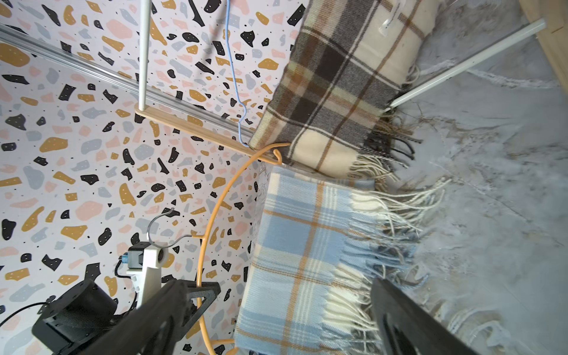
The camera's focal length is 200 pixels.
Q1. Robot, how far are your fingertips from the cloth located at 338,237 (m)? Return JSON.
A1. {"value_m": 0.314}

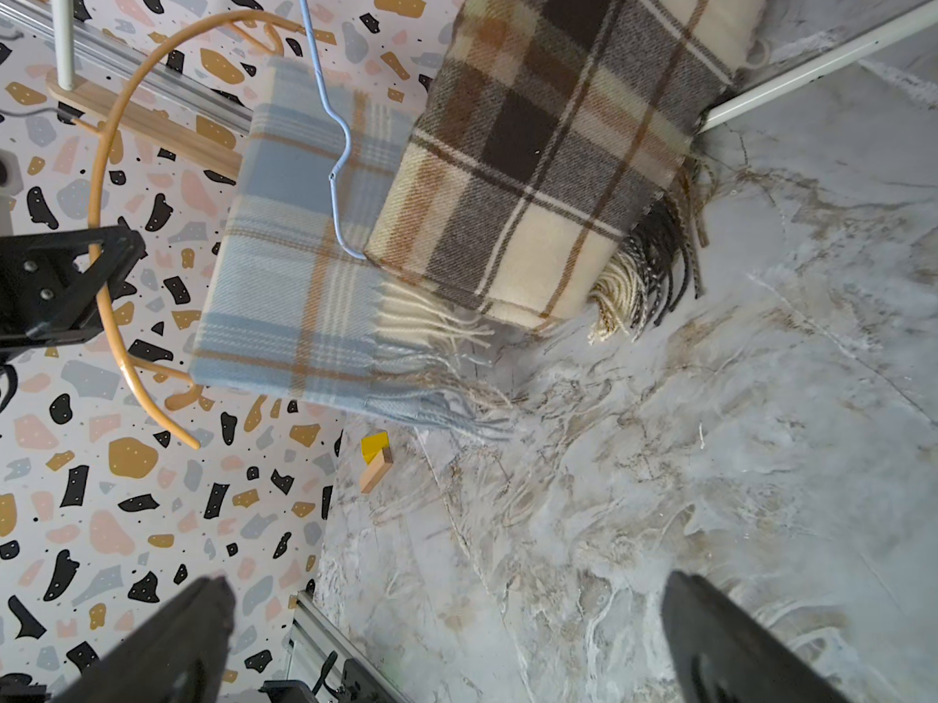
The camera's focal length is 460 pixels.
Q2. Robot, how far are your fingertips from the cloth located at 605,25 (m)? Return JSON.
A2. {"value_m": 0.325}

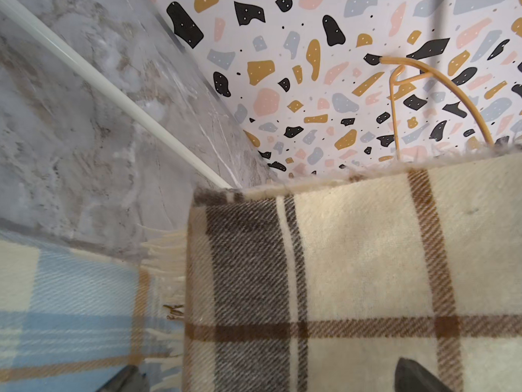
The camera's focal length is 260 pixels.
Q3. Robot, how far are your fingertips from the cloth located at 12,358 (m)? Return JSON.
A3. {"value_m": 0.161}

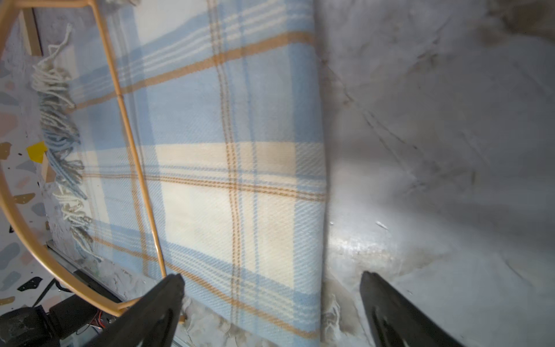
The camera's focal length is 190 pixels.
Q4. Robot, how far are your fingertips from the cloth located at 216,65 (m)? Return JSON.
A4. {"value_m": 0.147}

